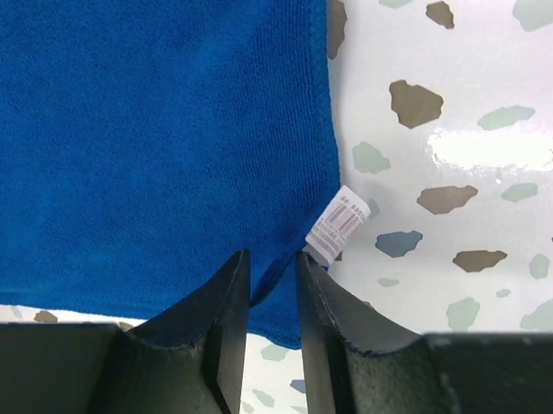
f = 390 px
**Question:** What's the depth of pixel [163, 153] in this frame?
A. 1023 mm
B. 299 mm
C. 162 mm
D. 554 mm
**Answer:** C

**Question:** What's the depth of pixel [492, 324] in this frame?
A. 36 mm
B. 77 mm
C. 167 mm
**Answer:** C

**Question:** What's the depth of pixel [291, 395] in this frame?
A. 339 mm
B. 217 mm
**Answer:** B

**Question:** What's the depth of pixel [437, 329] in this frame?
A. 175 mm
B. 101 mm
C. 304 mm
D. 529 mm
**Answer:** A

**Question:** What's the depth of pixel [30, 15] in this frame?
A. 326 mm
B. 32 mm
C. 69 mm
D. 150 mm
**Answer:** D

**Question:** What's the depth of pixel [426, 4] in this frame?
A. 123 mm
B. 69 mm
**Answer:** A

